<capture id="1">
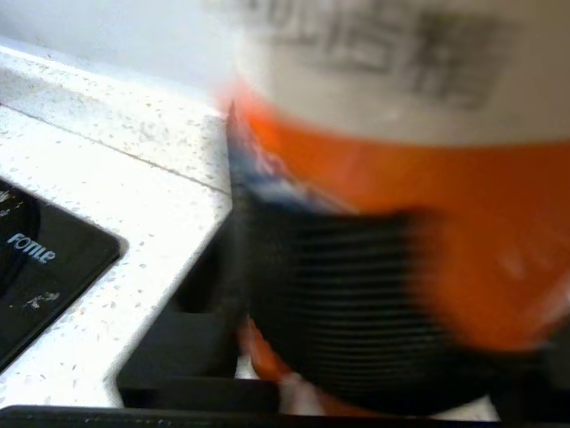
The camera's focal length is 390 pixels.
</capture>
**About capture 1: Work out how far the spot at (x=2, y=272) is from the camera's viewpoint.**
19.8 centimeters

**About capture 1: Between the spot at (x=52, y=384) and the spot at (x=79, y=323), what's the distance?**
2.6 centimeters

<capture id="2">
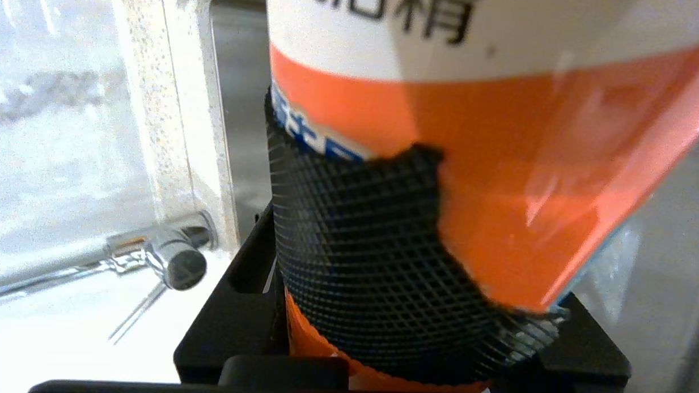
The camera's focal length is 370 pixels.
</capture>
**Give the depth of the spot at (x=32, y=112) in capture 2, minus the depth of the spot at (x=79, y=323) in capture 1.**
16.0 centimeters

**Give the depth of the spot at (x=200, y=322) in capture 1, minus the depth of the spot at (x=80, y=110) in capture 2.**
-27.2 centimeters

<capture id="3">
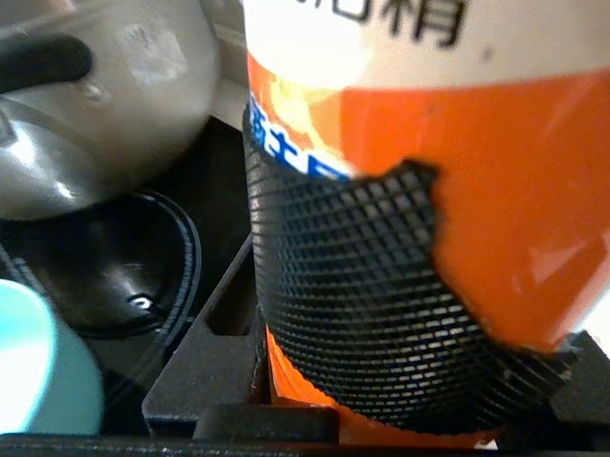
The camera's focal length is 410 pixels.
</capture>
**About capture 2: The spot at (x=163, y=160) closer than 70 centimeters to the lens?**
yes

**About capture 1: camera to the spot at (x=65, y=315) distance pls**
18.1 centimeters

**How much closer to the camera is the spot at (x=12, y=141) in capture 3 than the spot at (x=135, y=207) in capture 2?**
16.4 centimeters

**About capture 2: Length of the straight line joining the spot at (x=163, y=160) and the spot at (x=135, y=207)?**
6.3 centimeters

